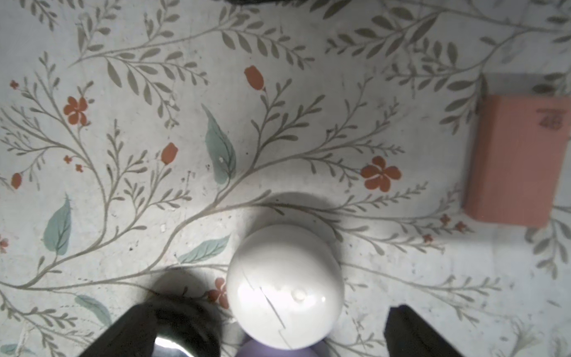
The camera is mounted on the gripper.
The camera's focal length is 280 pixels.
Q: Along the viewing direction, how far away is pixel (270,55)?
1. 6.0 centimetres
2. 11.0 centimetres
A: 2.
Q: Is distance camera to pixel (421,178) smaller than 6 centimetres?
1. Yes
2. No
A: 2.
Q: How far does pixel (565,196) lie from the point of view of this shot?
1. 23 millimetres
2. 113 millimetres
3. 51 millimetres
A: 2.
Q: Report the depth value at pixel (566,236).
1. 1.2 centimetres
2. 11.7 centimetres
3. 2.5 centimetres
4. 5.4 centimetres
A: 2.
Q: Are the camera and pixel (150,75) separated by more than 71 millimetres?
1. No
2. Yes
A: 2.
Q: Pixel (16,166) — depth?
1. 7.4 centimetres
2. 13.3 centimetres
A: 2.
